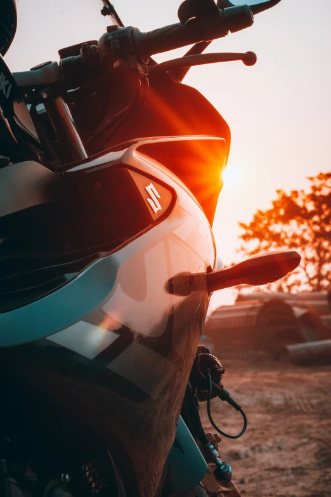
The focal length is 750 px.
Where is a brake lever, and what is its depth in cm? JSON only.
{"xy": [203, 59], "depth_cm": 104.7}
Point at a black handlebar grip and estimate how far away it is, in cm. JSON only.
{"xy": [193, 30], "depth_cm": 95.0}
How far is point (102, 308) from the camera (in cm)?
75.0
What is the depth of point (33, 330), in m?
0.718
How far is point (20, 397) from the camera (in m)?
0.722
